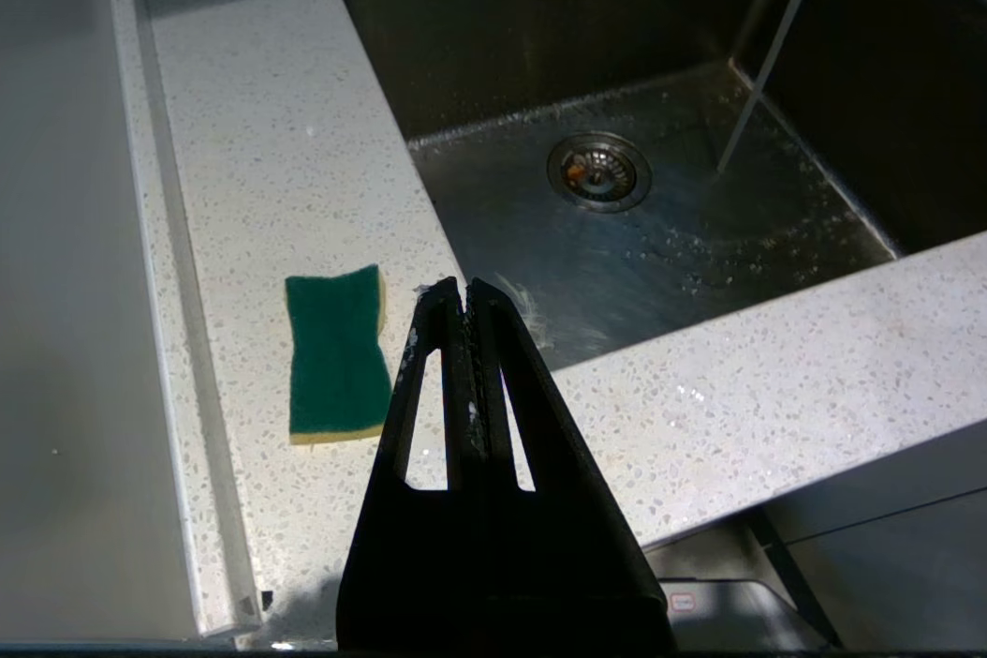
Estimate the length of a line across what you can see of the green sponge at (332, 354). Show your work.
Real size ≈ 5.0 cm
Edge pixels: (293, 358), (381, 351)
Size in pixels = sqrt((381 - 293)^2 + (358 - 351)^2) = 88 px
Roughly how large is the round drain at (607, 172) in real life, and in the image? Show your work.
Real size ≈ 11.9 cm
Edge pixels: (548, 172), (650, 172)
Size in pixels = 650 - 548 = 102 px
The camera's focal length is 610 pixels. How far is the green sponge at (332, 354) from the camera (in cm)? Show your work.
Distance from the camera = focal length * real size / size in pixels = 610 * 5.0 / 88 = 34.7 cm
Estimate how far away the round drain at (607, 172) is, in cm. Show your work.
Distance from the camera = focal length * real size / size in pixels = 610 * 11.9 / 102 = 71.2 cm
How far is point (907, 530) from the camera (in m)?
0.786
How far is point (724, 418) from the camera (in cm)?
32.8
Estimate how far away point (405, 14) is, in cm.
58.2
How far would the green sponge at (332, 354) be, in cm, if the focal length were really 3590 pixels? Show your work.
Distance from the camera = focal length * real size / size in pixels = 3590 * 5.0 / 88 = 204.0 cm
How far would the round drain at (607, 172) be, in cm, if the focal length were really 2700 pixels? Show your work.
Distance from the camera = focal length * real size / size in pixels = 2700 * 11.9 / 102 = 315.0 cm
